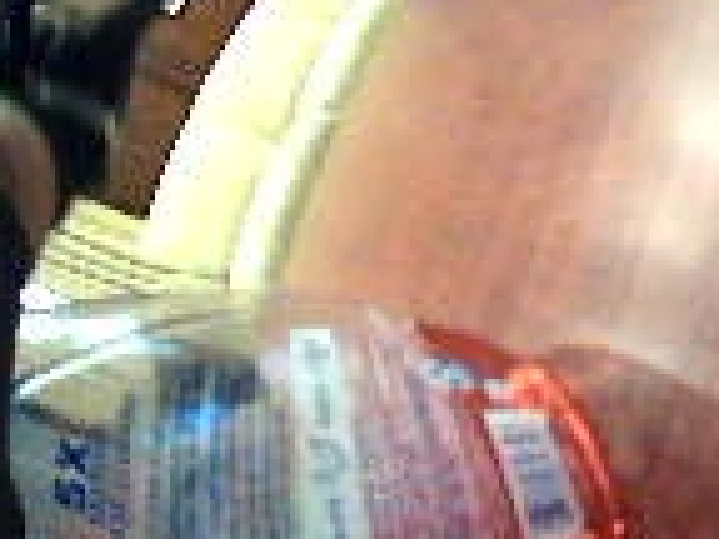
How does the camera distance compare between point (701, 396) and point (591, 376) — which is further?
point (591, 376)

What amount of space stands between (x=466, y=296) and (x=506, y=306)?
0.027 m

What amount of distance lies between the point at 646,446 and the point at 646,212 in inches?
2.67

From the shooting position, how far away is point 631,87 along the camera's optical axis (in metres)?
0.111

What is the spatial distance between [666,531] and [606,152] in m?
0.120

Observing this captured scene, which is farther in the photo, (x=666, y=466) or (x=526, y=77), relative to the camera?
(x=526, y=77)

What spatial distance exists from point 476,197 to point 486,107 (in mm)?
57

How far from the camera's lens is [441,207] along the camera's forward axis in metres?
0.212

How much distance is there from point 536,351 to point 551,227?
4.5 cm

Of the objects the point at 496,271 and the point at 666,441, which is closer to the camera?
the point at 666,441

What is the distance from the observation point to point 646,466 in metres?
0.078

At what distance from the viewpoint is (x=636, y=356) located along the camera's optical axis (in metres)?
0.090

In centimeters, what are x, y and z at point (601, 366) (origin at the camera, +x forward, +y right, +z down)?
(9.9, 6.6, 3.0)

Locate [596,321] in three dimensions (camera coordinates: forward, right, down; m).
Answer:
(0.105, 0.068, 0.017)

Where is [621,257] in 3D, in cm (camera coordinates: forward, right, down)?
(10.2, 7.5, -0.2)

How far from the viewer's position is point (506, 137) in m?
0.174

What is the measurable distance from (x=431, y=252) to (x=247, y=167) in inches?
35.45

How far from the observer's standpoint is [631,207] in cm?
10.2

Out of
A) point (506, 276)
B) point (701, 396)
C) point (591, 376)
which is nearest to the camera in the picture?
point (701, 396)

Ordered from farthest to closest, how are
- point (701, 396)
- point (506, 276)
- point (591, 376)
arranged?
point (506, 276) > point (591, 376) > point (701, 396)

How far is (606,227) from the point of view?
110mm

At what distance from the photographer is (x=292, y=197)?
33.02 inches

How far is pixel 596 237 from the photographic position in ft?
0.369
